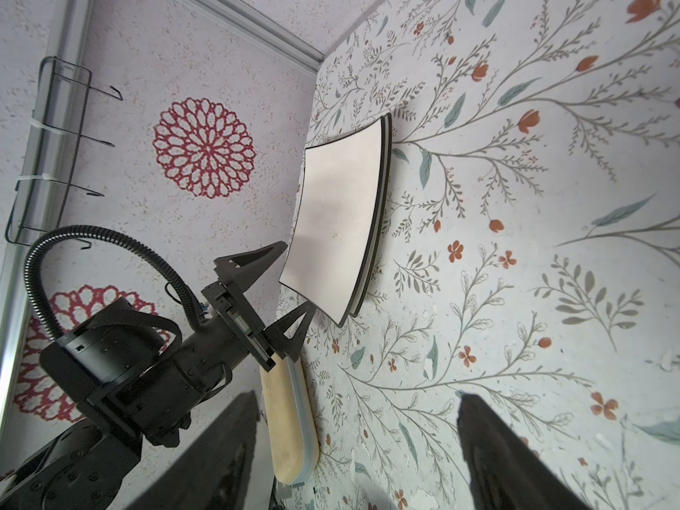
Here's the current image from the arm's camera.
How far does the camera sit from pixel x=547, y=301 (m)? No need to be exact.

0.17 meters

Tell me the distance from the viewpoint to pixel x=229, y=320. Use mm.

299 millimeters

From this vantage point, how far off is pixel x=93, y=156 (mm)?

471 millimeters

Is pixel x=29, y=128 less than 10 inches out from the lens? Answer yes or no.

no

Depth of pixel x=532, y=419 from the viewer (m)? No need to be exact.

0.17 meters

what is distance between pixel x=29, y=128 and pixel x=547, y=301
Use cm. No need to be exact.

66 centimeters

